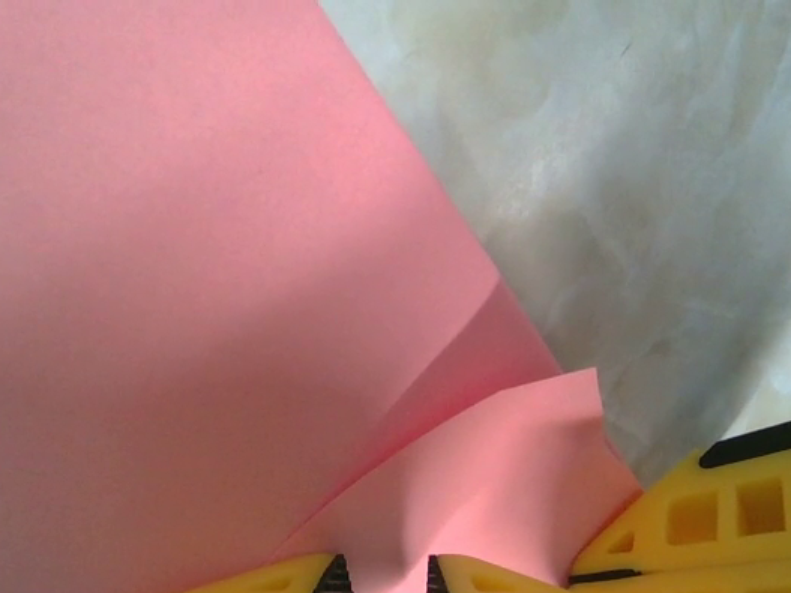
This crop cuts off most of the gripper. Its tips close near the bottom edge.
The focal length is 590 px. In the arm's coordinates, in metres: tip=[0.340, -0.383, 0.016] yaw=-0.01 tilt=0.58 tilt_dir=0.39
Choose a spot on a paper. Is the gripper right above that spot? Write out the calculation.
Paper: at (132, 301)
Spot straight below the gripper: (373, 573)
Gap right in the image ≈ -0.032 m
Gap up in the image ≈ 0.047 m
Image right, in the arm's axes = (cos(yaw), sin(yaw)) = (cos(-0.01), sin(-0.01)) = (1.000, -0.010)
Image up, in the arm's axes = (-sin(yaw), cos(yaw)) = (0.010, 1.000)
Move = gap right · image right + gap up · image up = -0.032 · (1.000, -0.010) + 0.047 · (0.010, 1.000) = (-0.032, 0.047) m
Goal = tip + move = (0.340, -0.383) + (-0.032, 0.047) = (0.308, -0.336) m
Distance to move = √((-0.032)² + 0.047²) = 0.057 m
Lined up (within 0.02 m)? 0.057 ≥ 0.02, so no
